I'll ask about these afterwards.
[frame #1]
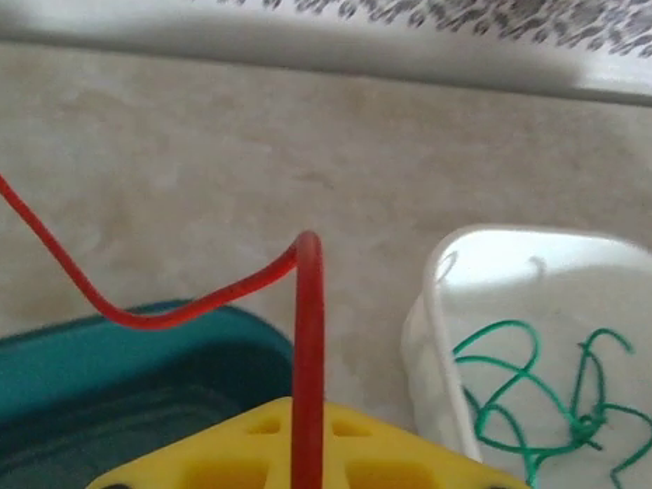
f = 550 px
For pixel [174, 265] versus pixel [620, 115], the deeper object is pixel [620, 115].
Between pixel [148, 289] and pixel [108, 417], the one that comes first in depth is pixel [108, 417].
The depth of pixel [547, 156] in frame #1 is 45.0 centimeters.
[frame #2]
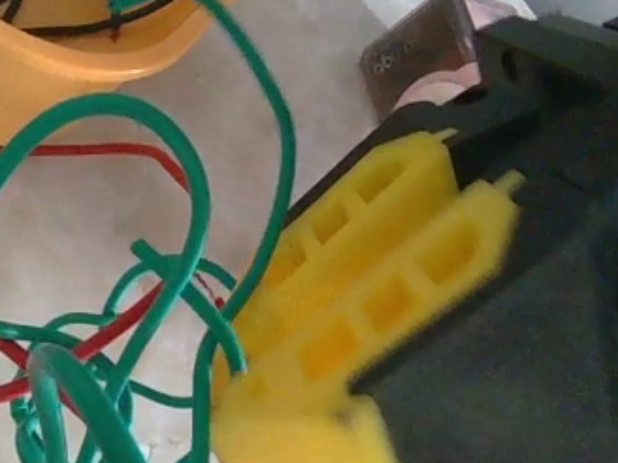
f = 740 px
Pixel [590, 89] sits 12.3 centimeters from the camera.
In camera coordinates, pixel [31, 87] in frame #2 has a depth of 18.0 centimeters.
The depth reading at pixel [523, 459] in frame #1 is 28.6 centimeters.
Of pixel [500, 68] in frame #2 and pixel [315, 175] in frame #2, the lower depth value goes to pixel [500, 68] in frame #2.
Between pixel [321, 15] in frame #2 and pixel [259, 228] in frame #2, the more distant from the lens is pixel [321, 15] in frame #2.
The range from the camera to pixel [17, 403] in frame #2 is 18.7 centimeters.
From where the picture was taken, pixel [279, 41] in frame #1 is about 43.4 centimeters away.
